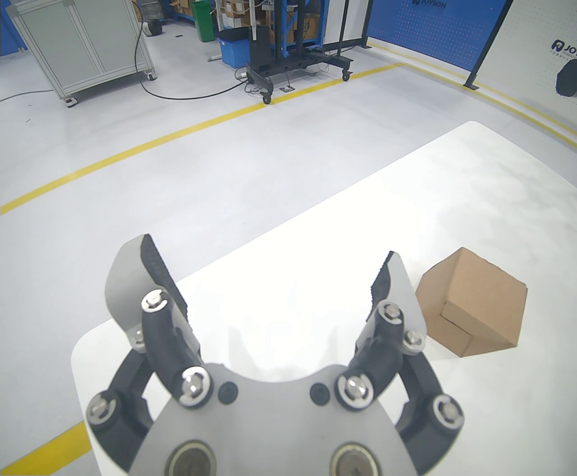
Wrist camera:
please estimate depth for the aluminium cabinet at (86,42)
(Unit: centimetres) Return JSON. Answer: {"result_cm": 180.0}
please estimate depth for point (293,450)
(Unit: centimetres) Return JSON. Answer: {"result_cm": 4.8}
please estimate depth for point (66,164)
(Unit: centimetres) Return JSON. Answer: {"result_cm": 146.1}
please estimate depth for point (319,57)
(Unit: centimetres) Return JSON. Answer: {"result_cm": 206.8}
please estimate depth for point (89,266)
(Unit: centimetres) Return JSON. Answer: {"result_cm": 100.5}
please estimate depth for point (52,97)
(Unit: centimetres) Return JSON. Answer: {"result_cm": 215.8}
